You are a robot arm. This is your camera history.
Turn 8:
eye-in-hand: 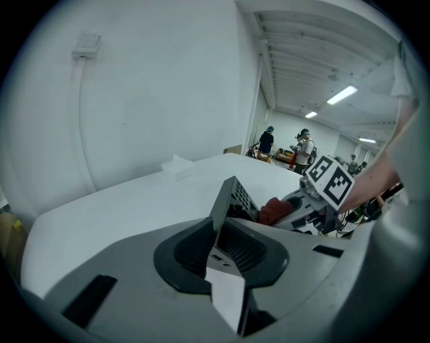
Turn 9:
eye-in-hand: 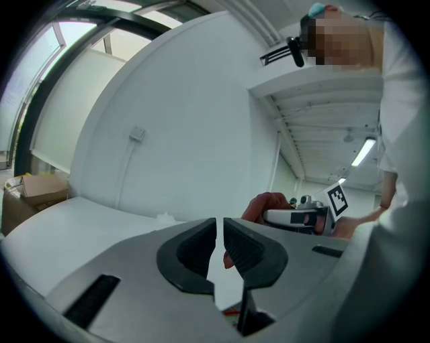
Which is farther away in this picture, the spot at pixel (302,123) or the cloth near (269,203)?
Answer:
spot at pixel (302,123)
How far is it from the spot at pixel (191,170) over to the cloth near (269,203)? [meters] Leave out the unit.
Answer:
0.694
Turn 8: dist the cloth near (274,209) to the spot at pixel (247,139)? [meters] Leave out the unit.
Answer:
1.751
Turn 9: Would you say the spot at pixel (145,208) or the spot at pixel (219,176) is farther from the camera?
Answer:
spot at pixel (219,176)
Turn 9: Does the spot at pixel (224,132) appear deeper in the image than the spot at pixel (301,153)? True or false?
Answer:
False.
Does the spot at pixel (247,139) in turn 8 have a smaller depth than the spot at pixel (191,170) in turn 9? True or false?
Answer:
False.
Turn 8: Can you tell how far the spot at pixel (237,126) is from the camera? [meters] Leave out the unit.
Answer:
1.246
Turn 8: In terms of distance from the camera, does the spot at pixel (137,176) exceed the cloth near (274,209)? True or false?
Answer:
True.
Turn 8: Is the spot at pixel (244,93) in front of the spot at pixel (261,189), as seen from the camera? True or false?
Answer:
False.
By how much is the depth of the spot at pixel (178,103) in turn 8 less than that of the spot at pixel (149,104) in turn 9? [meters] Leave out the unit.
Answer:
0.102
